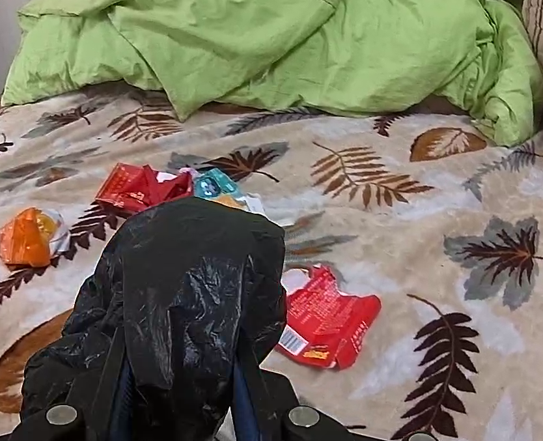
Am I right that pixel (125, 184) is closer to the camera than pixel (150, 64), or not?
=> yes
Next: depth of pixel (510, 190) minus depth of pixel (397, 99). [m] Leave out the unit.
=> -0.162
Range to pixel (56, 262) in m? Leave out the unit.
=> 0.368
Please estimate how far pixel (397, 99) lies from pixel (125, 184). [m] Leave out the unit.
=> 0.474
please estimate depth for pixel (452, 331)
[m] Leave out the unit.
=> 0.311
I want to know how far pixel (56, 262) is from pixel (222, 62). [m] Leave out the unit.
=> 0.417
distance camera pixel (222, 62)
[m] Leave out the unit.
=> 0.615
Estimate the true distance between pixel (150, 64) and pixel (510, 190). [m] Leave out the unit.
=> 0.577
